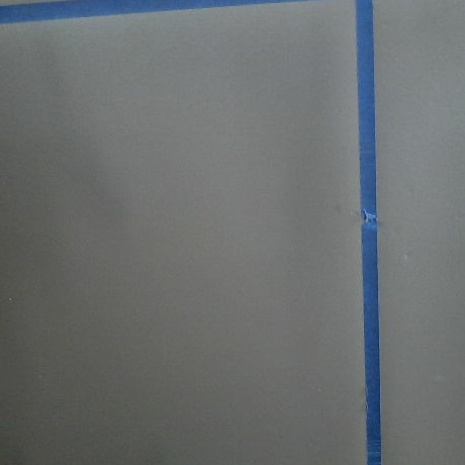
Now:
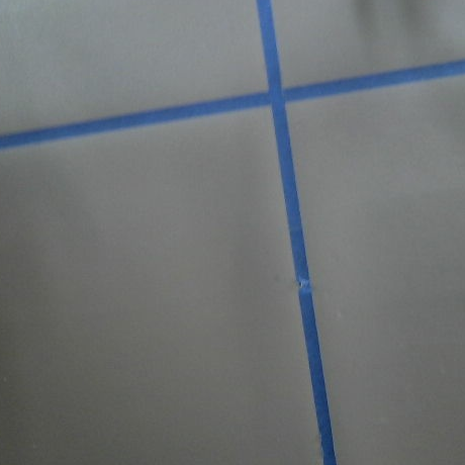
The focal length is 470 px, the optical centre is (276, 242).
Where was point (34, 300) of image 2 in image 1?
[51, 211]
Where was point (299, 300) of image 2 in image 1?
[361, 237]
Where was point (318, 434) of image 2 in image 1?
[365, 388]
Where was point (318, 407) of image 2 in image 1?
[368, 359]
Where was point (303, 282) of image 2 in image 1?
[369, 216]
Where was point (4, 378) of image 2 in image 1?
[10, 299]
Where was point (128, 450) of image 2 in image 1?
[150, 389]
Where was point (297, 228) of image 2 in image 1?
[369, 152]
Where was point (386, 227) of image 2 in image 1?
out of view
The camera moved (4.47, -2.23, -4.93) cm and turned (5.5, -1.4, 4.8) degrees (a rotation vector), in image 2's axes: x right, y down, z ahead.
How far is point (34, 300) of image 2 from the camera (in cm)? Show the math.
In image 1: (51, 211)
Lens distortion: small
Without the rotation = (51, 211) rotated by (-5.5, 1.4, -4.8) degrees = (65, 274)
Disparity in x = 65 - 34 = 31 px
Pixels from centre = 65 - 276 = -211 px
Depth = (focal length * move right - pixels from centre * move ahead) / disparity = (470 * 4.47 - (-211) * (-4.93)) / 31 = (2100.9 - 1040.23) / 31 = 1060.67 / 31 = 34.2 cm
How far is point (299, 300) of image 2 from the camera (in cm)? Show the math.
In image 1: (361, 237)
Lens distortion: small
Without the rotation = (361, 237) rotated by (-5.5, 1.4, -4.8) degrees = (374, 275)
Disparity in x = 374 - 299 = 75 px
Pixels from centre = 374 - 276 = 98 px
Depth = (focal length * move right - pixels from centre * move ahead) / disparity = (470 * 4.47 - 98 * (-4.93)) / 75 = (2100.9 - (-483.14)) / 75 = 2584.04 / 75 = 34.5 cm
